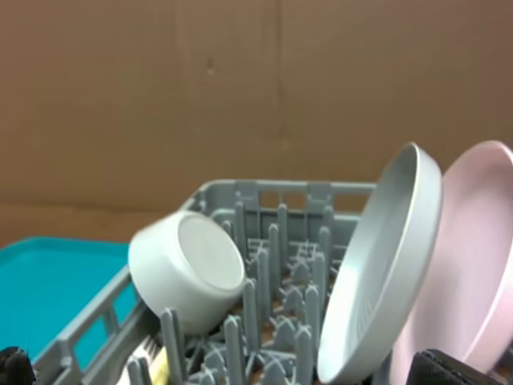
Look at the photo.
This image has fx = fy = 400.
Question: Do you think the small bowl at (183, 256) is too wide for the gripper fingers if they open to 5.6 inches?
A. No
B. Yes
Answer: A

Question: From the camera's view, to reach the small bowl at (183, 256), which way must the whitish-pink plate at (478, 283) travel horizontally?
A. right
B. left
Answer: B

